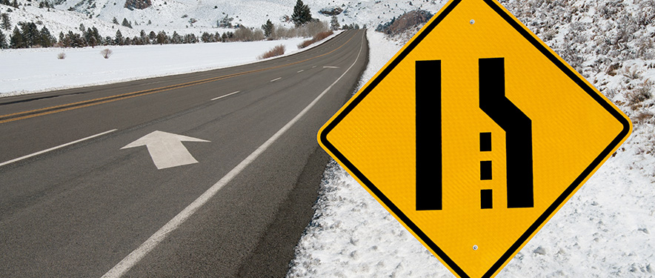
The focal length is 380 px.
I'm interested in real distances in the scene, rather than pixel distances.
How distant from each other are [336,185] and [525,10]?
40.1ft

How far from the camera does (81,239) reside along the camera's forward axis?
125 inches

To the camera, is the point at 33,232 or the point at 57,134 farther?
the point at 57,134

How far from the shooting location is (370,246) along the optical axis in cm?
289

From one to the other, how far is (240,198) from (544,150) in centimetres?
307

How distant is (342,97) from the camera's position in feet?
34.3

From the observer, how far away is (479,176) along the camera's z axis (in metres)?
1.56

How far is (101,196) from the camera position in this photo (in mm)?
4070

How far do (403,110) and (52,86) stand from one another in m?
17.9

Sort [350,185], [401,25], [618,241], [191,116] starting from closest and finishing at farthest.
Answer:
[618,241], [350,185], [191,116], [401,25]

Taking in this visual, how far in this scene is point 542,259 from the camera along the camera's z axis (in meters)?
2.63

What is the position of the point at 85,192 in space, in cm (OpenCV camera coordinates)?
(-266, 59, 419)

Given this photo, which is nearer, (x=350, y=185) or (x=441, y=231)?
(x=441, y=231)

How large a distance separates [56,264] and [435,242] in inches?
110

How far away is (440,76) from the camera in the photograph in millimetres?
1579

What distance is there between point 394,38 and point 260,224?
3960cm

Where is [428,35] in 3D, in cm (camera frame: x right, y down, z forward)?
(42, -43, 158)

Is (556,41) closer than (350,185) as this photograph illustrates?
No

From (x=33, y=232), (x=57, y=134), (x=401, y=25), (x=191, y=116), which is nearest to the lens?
(x=33, y=232)

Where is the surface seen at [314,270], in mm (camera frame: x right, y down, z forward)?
(-89, 901, 2615)

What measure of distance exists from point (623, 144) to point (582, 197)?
1619 millimetres

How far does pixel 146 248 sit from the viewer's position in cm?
301

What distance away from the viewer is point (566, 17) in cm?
988
